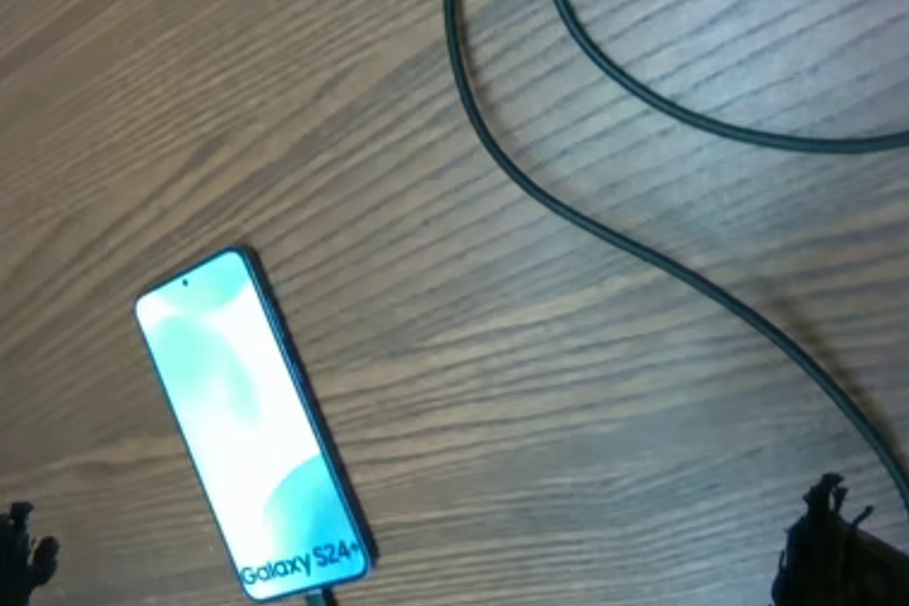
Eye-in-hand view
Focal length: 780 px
**Question:** Please, the length of the phone? Reply in plain English.
**Answer:** Approximately 0.158 m.

**Question:** How far into the scene is the phone, counting from the camera? Reply in plain English.
**Answer:** Depth: 0.364 m.

